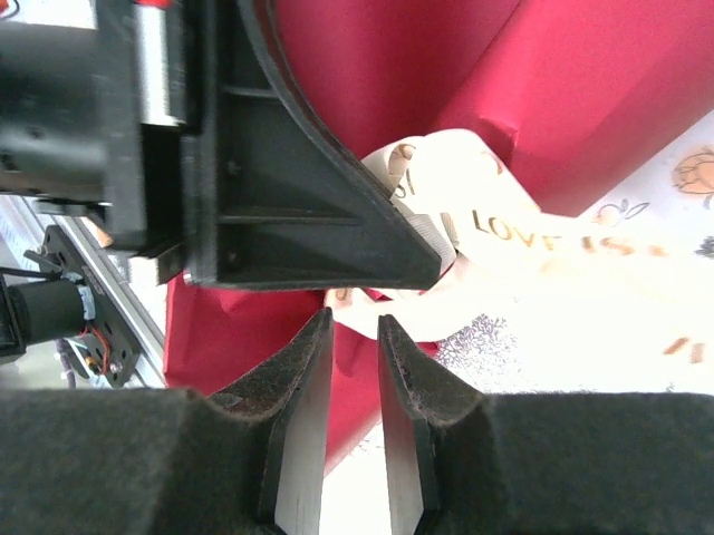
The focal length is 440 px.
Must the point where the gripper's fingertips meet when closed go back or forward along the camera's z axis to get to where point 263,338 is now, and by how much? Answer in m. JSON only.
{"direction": "forward", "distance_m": 0.085}

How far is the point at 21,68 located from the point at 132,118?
1.58 inches

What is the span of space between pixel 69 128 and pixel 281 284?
0.253ft

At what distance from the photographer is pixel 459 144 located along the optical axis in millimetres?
135

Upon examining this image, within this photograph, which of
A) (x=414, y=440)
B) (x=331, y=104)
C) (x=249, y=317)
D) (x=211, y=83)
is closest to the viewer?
(x=414, y=440)

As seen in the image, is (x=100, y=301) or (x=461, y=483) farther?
(x=100, y=301)

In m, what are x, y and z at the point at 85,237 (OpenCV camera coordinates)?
(-0.291, -0.030, 0.462)

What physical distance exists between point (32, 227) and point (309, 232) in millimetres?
541

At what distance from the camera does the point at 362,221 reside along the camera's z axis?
0.495 ft

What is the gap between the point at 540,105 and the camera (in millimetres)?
132

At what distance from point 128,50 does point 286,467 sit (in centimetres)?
10.8

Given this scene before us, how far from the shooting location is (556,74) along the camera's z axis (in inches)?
5.00

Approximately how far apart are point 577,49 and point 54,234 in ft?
1.78

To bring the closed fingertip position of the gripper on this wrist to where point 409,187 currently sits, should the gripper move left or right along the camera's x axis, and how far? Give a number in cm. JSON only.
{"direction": "right", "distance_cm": 1.9}

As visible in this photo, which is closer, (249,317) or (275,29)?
(275,29)

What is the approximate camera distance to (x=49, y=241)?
0.50 metres

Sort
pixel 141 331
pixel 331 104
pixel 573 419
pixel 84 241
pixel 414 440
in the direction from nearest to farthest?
pixel 573 419 → pixel 414 440 → pixel 331 104 → pixel 141 331 → pixel 84 241

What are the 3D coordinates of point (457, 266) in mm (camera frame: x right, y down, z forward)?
(36, 0, 159)

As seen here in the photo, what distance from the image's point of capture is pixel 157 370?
41.6cm

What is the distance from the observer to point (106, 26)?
0.11 meters

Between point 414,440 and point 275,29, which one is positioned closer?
point 414,440

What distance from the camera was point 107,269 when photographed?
1.460 feet

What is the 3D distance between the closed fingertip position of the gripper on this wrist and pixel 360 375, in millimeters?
65

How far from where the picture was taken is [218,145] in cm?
13.0

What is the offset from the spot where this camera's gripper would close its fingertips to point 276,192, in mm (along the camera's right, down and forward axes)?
(-26, -44, -2)

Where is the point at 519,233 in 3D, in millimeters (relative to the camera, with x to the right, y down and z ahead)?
(50, -10, 136)

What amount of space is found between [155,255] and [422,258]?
0.282 feet
